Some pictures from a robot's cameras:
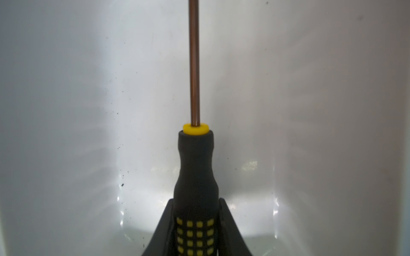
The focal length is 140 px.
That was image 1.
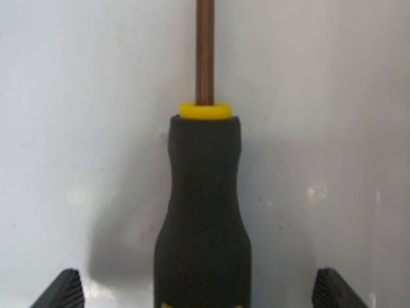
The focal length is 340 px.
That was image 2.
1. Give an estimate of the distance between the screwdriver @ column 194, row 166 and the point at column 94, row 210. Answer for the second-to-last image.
92 millimeters
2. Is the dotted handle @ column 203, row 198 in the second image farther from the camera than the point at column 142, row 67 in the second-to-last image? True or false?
false
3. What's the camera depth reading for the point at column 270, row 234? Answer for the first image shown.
115 millimeters
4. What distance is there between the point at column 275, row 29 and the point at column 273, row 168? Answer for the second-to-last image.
95 millimeters
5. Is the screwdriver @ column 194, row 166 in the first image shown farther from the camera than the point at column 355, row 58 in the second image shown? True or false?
false
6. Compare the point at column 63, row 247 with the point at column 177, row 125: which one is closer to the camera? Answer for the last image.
the point at column 177, row 125
